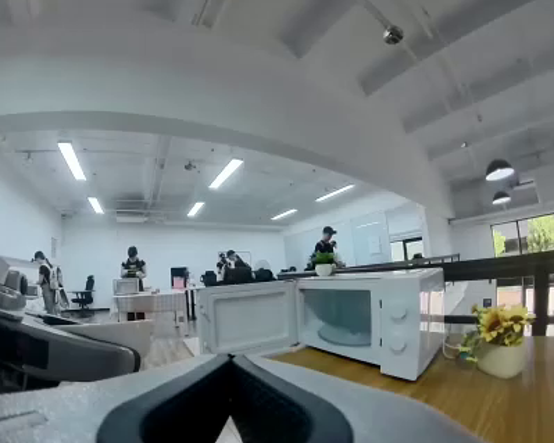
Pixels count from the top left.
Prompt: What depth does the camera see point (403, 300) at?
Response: 44.5 cm

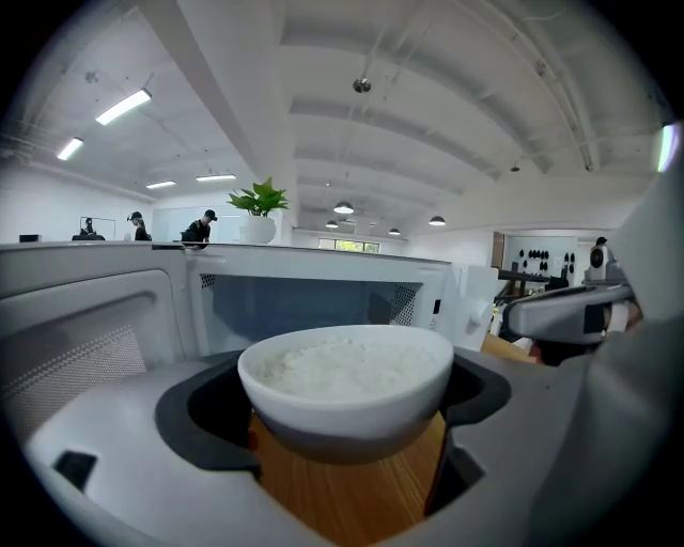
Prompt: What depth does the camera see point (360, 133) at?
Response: 280.4 cm

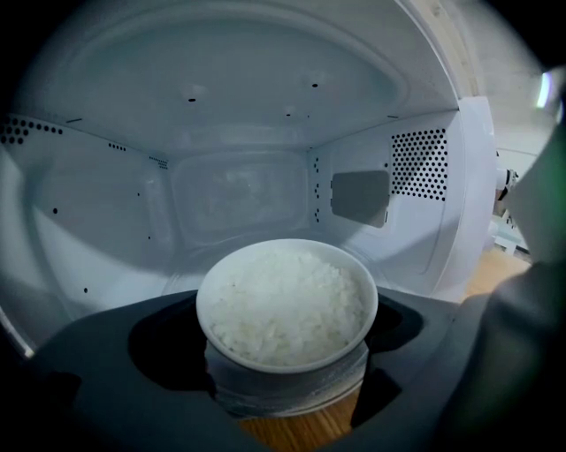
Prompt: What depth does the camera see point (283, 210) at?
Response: 28.2 cm

